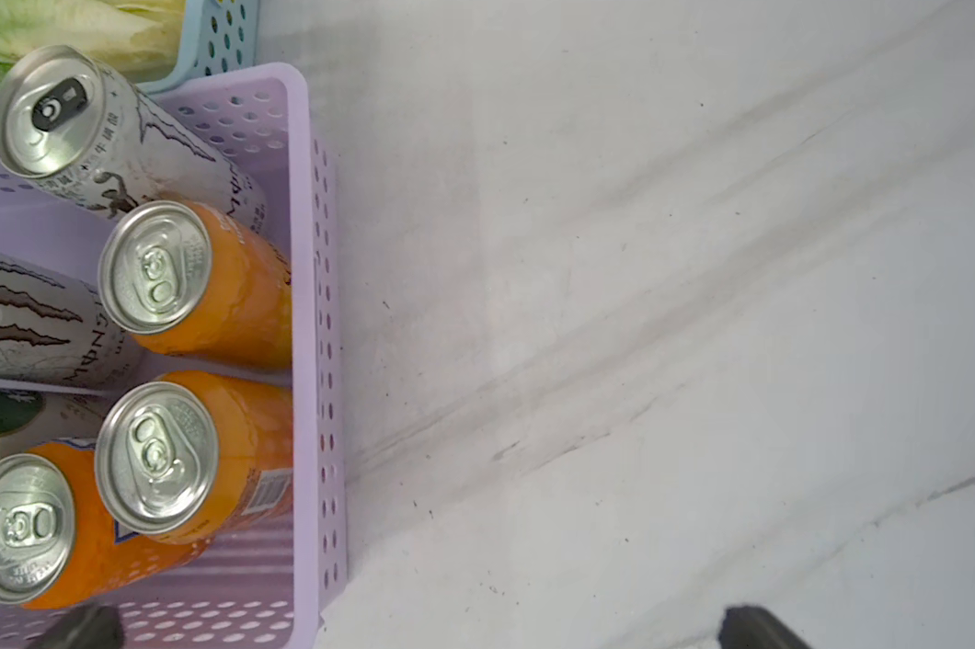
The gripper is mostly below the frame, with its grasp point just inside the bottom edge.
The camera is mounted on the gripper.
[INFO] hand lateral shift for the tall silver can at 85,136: 5.3 inches to the left.
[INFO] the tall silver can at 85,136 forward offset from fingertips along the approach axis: 7.1 inches.
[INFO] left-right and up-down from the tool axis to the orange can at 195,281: 3.8 inches to the left, then 0.9 inches down.
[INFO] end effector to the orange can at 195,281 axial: 6.5 inches.
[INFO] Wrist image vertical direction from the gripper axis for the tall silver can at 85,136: Up.
